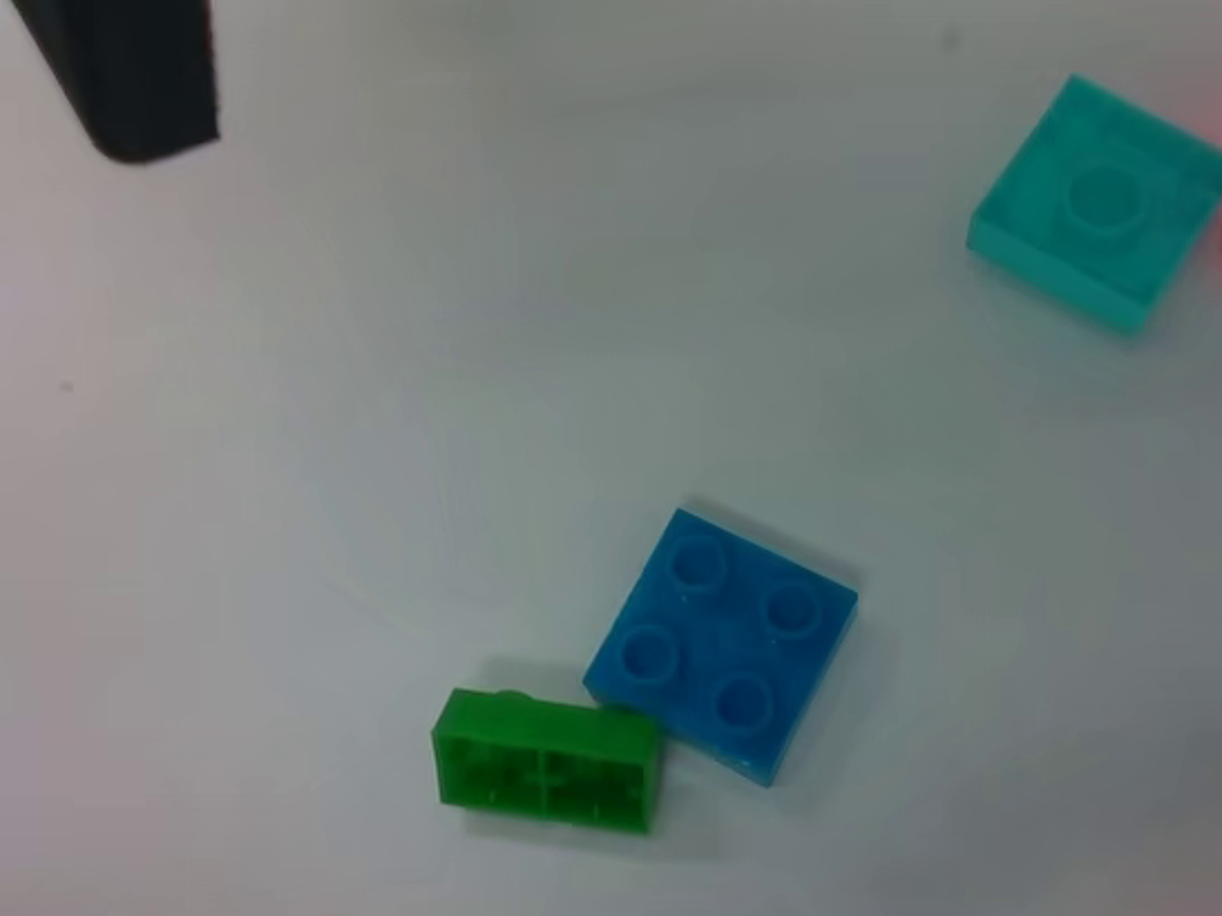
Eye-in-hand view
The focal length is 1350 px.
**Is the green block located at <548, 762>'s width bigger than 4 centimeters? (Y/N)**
N

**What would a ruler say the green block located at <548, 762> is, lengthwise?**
3.2 centimeters

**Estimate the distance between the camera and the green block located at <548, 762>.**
19.2 centimeters

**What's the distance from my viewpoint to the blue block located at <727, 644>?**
19.6 centimeters

